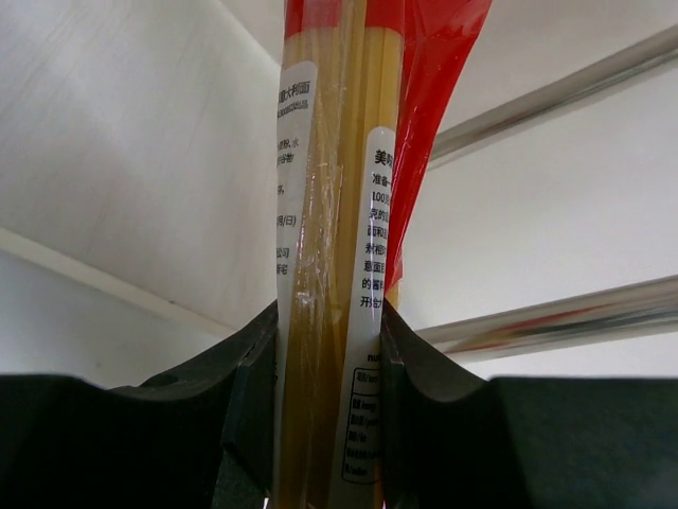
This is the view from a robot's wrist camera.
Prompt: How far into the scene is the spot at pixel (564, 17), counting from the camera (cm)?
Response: 31.7 cm.

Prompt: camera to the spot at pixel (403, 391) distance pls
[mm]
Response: 73 mm.

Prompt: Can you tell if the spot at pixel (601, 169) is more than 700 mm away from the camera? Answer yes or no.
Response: No.

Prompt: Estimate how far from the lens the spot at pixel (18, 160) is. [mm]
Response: 140 mm.

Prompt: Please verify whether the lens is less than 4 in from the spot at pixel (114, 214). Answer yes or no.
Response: No.

